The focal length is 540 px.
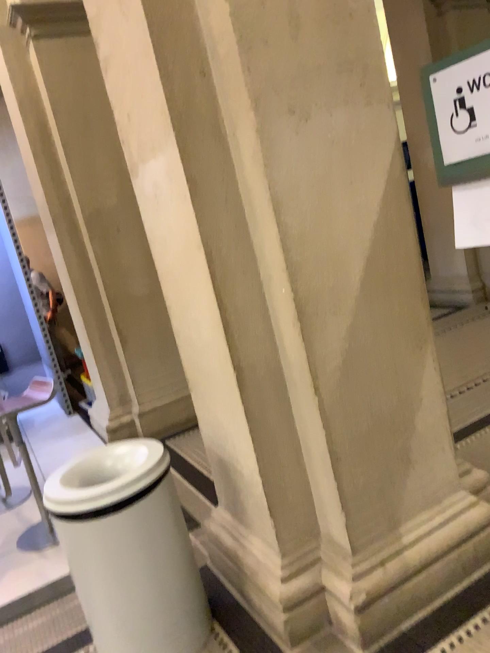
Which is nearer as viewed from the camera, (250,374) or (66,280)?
(250,374)

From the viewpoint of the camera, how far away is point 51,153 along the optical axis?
3982mm

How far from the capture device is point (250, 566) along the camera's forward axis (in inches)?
82.4

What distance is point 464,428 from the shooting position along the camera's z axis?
10.7 ft

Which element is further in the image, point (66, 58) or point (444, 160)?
point (66, 58)

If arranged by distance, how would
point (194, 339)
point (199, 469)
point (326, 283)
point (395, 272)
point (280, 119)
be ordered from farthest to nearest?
point (199, 469)
point (194, 339)
point (395, 272)
point (326, 283)
point (280, 119)

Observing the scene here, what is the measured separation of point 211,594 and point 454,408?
204 centimetres

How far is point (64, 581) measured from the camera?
2.59 metres

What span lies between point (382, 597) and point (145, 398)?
2.69 metres

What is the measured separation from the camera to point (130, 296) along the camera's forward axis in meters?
4.18

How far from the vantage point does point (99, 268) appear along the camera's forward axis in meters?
4.10

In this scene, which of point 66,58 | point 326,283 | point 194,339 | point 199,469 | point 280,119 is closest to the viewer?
point 280,119

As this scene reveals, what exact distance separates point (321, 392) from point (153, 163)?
98 centimetres

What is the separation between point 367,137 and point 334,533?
53.3 inches

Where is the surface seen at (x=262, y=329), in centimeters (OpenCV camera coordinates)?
(6, 2, 187)

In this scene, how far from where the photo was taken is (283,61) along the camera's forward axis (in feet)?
5.40

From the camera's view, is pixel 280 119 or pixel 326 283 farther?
pixel 326 283

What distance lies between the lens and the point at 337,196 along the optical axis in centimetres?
177

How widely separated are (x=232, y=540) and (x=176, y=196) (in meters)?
1.38

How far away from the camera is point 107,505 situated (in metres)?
1.79

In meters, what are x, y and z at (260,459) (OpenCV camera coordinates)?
(0.05, 0.47, 1.89)

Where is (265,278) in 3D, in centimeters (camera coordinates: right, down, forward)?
(7, -16, 182)

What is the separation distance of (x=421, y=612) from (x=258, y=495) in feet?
2.32
